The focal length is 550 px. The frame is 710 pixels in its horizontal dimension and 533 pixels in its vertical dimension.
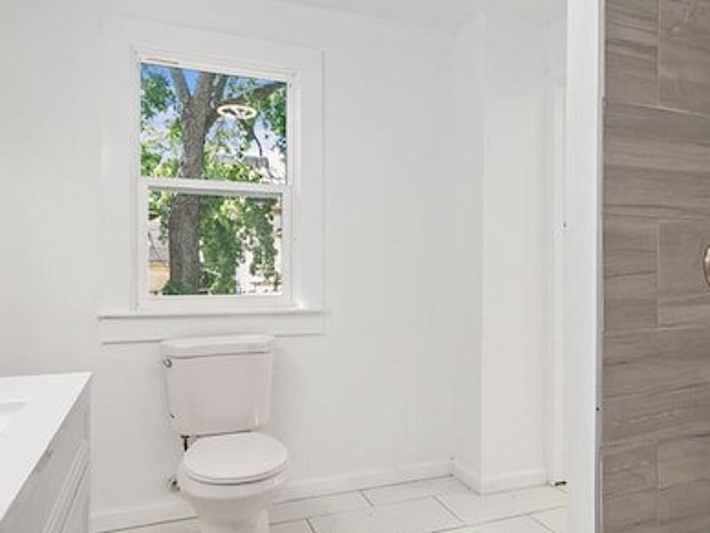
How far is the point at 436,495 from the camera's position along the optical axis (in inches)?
102

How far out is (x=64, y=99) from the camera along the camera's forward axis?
2355 millimetres

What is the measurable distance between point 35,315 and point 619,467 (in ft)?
7.20

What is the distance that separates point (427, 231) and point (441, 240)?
0.31ft

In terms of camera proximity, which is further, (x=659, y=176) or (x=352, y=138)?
(x=352, y=138)

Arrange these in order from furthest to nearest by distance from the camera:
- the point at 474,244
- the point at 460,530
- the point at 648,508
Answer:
the point at 474,244
the point at 460,530
the point at 648,508

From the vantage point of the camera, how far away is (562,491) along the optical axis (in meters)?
2.61

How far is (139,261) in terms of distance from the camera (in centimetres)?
245

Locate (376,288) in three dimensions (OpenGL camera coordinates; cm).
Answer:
(11, -12, -276)

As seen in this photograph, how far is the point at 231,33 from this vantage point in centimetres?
259

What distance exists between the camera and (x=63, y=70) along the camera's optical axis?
7.73ft

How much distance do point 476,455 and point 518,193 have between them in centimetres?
131

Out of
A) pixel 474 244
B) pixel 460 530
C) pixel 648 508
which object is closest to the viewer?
pixel 648 508

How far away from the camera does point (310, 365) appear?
8.65 feet

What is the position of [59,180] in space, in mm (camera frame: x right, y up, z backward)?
(-1199, 346, -2343)

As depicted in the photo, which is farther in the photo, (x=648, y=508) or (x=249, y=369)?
(x=249, y=369)

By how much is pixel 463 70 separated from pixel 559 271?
1144mm

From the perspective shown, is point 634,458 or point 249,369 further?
point 249,369

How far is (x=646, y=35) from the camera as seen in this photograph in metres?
1.33

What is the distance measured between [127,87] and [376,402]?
1.83 meters

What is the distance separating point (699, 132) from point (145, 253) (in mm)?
2132

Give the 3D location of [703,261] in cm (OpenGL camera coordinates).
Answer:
(90, 1, -135)

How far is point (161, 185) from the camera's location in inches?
98.6
